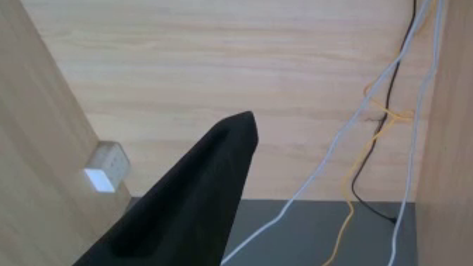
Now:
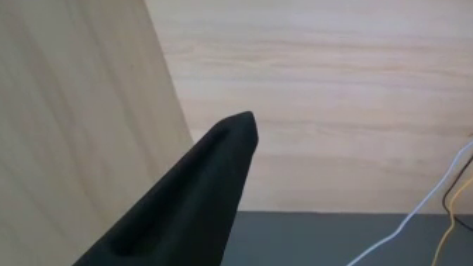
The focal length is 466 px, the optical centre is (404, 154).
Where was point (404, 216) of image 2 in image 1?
[318, 202]
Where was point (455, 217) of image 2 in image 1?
[364, 203]
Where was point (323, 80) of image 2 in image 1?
[207, 63]
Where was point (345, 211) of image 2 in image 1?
[260, 197]
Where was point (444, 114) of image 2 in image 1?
[336, 99]
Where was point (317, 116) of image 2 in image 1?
[210, 99]
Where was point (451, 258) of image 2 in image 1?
[358, 244]
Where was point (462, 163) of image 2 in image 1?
[366, 150]
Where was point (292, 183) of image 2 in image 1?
hidden
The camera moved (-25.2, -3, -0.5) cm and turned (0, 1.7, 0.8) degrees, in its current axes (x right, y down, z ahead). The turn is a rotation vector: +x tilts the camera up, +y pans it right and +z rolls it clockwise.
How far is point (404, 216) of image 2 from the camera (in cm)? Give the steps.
Match in image 1: (318, 202)
Lens distortion: small
With the camera's turn undone = (318, 202) rotated by (0, -1.7, -0.8) degrees = (304, 204)
Parallax in x = 304 - 404 = -100 px
Pixels from centre = 304 - 404 = -100 px
Depth = (focal length * move right - pixels from centre * move ahead) / parallax = (466 * (-25.2) - (-100) * (-0.5)) / (-100) = (-11743.2 - 50) / (-100) = -11793.2 / (-100) = 117.9 cm
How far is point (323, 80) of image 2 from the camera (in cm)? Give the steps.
Match in image 1: (207, 63)
Lens distortion: small
With the camera's turn undone = (207, 63) rotated by (0, -1.7, -0.8) degrees = (189, 65)
Parallax in x = 189 - 323 = -134 px
Pixels from centre = 189 - 404 = -215 px
Depth = (focal length * move right - pixels from centre * move ahead) / parallax = (466 * (-25.2) - (-215) * (-0.5)) / (-134) = (-11743.2 - 107.5) / (-134) = -11850.7 / (-134) = 88.4 cm
